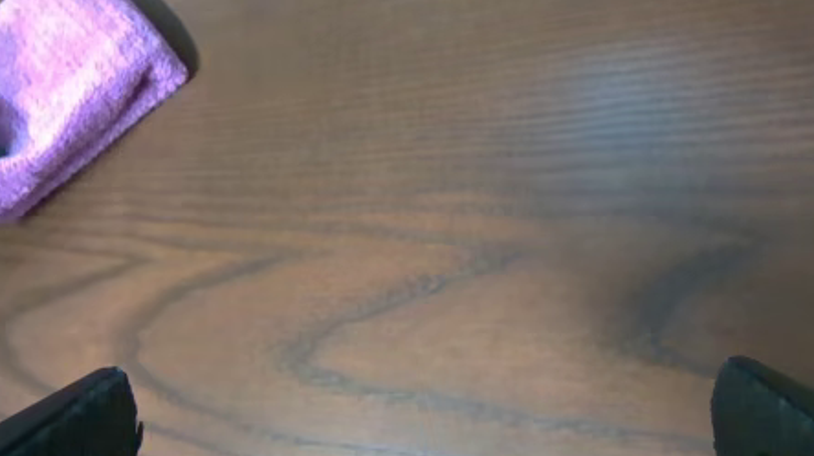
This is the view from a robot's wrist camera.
- What's the approach distance from the fingertips to the cloth at (63,66)? In cm, please. Leave out the unit.
= 26.3
- Do you need to move left to be aligned with the cloth at (63,66)?
= yep
